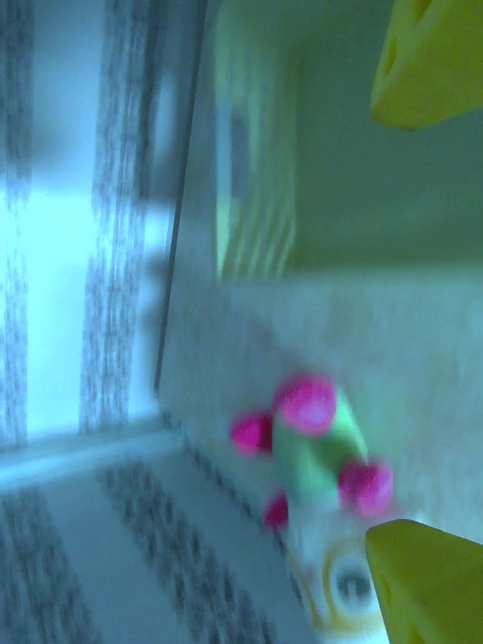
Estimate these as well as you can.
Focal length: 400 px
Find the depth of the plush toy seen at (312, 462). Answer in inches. about 10.7 in
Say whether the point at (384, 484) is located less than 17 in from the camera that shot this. yes
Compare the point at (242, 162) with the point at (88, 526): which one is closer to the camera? the point at (242, 162)
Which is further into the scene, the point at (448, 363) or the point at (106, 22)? the point at (106, 22)
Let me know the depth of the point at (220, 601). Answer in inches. about 14.5 in
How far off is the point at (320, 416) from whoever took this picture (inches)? about 10.5 in
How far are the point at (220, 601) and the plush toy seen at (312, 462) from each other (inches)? about 7.9 in
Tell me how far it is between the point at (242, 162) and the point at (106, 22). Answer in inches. about 9.6 in
